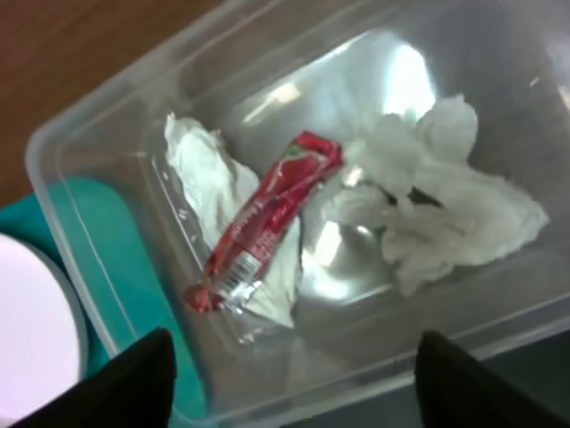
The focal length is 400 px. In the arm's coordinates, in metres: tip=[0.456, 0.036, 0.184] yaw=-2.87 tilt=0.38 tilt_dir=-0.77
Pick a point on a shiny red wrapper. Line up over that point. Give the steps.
Shiny red wrapper: at (272, 212)
Where the gripper would land: (349, 230)
Offset right in the picture ≈ -0.048 m
Offset up in the picture ≈ 0.013 m
Picture right, in the arm's axes = (cos(yaw), sin(yaw)) = (cos(-2.87), sin(-2.87)) = (-0.963, -0.268)
Picture up, in the arm's axes = (-sin(yaw), cos(yaw)) = (0.268, -0.963)
Move = offset right * picture right + offset up * picture up = -0.048 * (-0.963, -0.268) + 0.013 * (0.268, -0.963) = (0.050, 0.000) m
Target = tip + move = (0.456, 0.036) + (0.050, 0.000) = (0.506, 0.036) m
Length of the move = sqrt(0.050^2 + 0.000^2) = 0.050 m
Lined up before moving (within 0.02 m)? 0.050 >= 0.02, so no
